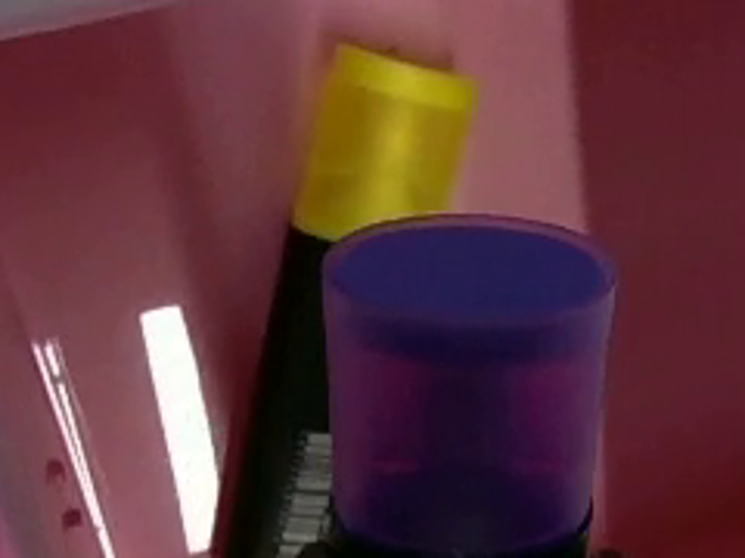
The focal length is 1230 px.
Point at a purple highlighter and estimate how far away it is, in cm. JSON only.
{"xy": [470, 323], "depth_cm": 10.9}
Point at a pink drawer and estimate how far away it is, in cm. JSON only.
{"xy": [82, 165], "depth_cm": 20.2}
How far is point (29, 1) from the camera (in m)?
0.27
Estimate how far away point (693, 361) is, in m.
0.25
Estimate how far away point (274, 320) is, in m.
0.22
